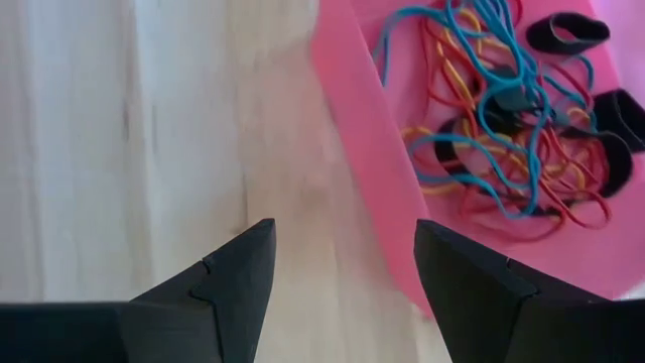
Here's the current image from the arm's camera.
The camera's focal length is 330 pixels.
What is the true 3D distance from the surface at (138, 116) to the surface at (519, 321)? 0.169 metres
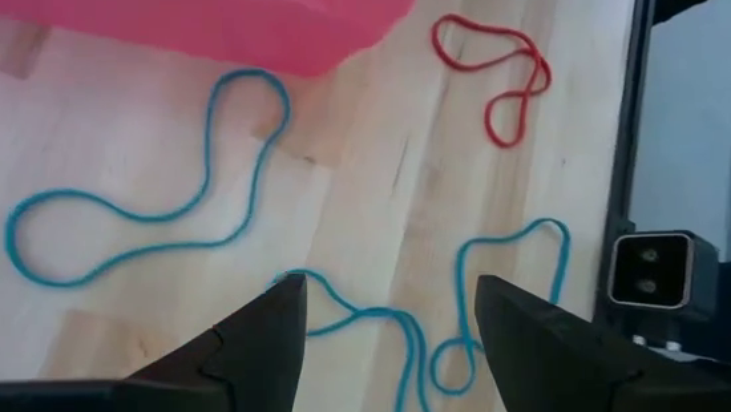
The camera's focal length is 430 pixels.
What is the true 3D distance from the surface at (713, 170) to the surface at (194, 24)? 2.225 metres
